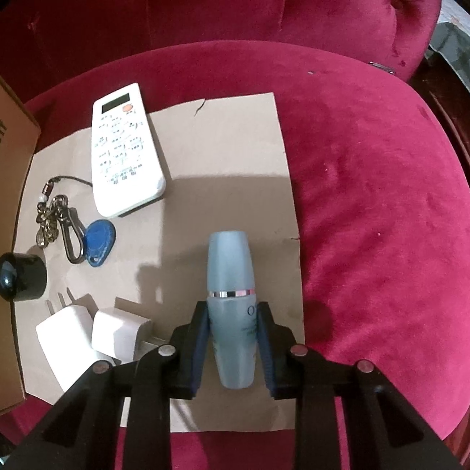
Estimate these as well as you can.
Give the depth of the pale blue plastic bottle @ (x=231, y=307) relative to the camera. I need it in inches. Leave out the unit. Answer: 4.2
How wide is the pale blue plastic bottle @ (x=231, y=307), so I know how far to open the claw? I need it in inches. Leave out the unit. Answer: 1.0
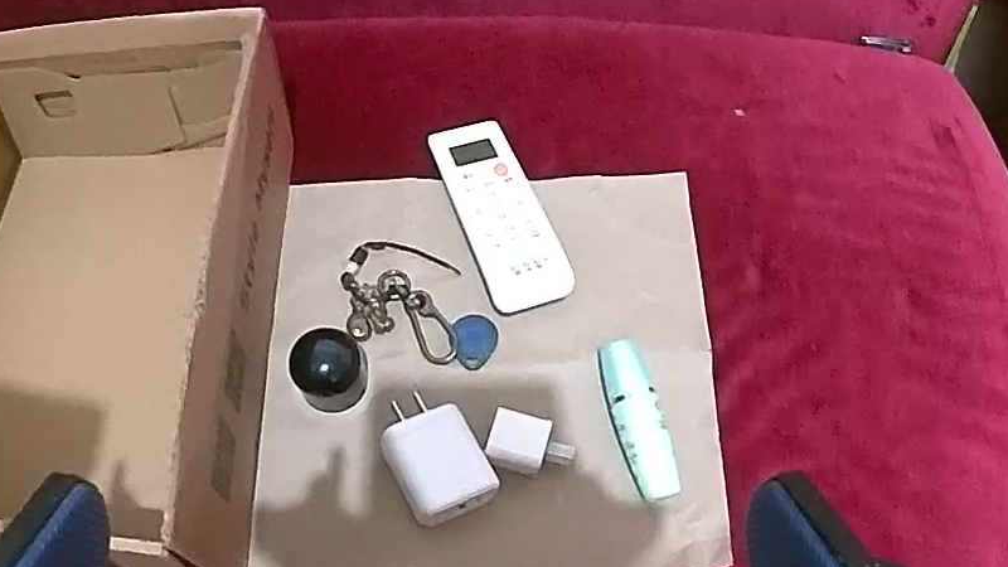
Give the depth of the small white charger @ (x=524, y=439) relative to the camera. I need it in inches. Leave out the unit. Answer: 14.8
